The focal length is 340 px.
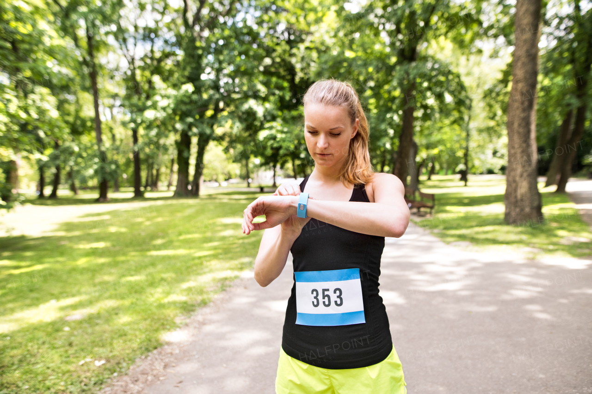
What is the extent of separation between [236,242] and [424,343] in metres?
6.84

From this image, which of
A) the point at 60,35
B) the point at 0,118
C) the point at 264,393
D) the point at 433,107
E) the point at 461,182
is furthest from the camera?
the point at 461,182

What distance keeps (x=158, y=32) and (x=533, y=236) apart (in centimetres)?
2630

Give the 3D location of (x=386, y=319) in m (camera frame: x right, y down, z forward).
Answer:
(0.44, 0.59, 1.62)

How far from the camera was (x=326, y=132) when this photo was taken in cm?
144

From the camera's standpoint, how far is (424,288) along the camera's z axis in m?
5.56

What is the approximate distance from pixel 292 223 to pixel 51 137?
50.0ft

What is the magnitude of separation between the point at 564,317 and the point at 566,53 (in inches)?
570

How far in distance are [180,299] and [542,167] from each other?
51040 millimetres

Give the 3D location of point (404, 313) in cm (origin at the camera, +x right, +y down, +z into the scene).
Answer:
(151, 162, 465)

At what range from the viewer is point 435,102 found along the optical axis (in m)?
15.0

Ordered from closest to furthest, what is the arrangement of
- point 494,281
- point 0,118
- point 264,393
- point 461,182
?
point 264,393 → point 494,281 → point 0,118 → point 461,182

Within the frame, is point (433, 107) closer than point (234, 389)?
No

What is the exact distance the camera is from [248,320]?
465 cm

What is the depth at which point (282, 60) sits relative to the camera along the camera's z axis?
22516 mm

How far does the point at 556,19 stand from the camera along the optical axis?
46.7ft

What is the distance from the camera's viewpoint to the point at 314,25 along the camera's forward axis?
1986 centimetres

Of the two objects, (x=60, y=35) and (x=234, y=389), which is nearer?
(x=234, y=389)

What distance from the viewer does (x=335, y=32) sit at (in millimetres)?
15711

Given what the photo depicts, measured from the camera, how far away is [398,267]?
6777 millimetres

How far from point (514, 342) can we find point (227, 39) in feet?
72.3

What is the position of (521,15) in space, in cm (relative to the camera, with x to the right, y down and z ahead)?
(618, -497, 920)
